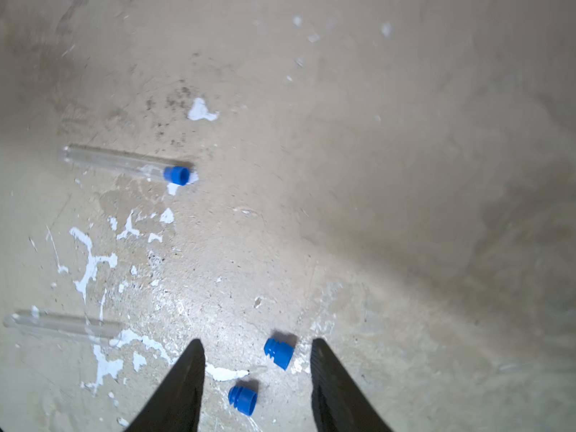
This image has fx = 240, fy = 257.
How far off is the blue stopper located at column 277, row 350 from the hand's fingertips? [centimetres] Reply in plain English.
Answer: Straight-line range from the fingertips to the blue stopper located at column 277, row 350: 9.5 centimeters.
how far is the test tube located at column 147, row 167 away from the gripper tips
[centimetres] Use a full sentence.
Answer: The separation between the fingertips and the test tube located at column 147, row 167 measures 19.1 centimeters.
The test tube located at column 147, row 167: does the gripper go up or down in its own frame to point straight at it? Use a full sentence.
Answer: In gripper coordinates, the vertical direction toward the test tube located at column 147, row 167 is up.
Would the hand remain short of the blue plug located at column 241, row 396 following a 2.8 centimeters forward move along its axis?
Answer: Yes.
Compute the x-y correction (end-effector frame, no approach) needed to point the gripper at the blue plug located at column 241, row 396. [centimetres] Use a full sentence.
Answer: In the wrist camera view, aligning the jaws with the blue plug located at column 241, row 396 takes a move of 1.2 centimeters left and 10.9 centimeters down.
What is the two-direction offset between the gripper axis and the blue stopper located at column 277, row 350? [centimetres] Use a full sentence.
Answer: In the gripper's own frame, pointing the fingers straight at the blue stopper located at column 277, row 350 calls for a shift of 1.5 centimeters right and 7.5 centimeters down.
